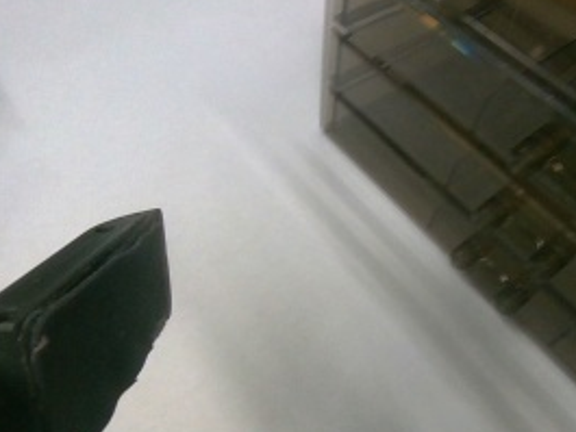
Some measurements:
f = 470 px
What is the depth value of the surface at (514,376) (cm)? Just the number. 18.3
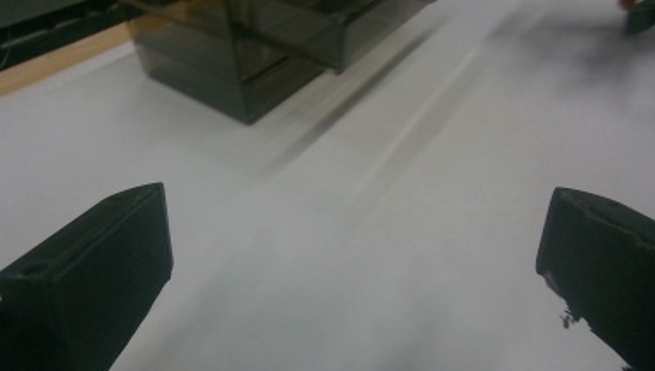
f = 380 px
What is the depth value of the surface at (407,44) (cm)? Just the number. 37.5
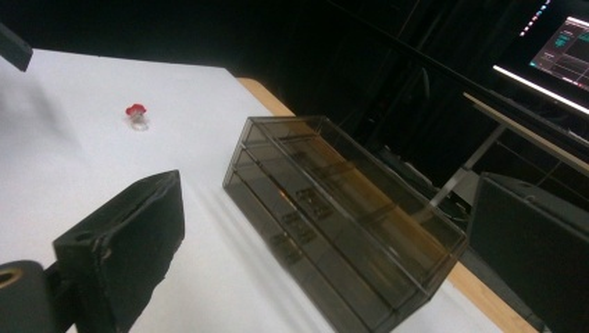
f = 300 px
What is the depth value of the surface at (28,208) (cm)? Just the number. 25.7
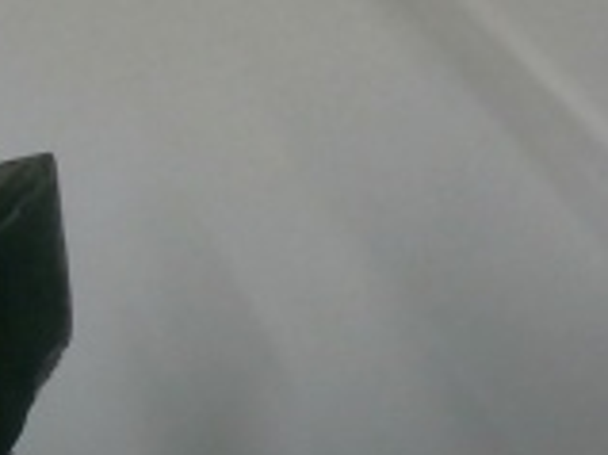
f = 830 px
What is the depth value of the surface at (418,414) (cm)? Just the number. 14.6
